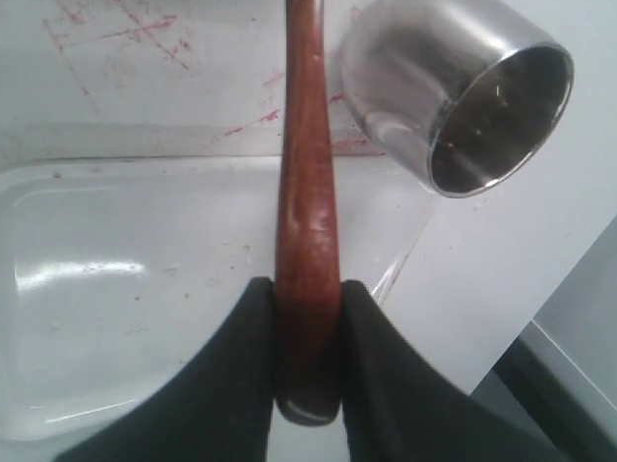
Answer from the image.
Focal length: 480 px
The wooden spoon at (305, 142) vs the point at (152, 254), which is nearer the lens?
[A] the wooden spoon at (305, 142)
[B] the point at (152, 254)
A

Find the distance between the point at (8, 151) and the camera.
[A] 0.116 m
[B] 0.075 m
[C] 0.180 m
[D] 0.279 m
C

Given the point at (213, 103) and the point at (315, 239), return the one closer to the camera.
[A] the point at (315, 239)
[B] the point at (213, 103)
A

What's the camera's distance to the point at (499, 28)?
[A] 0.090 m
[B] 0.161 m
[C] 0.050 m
B

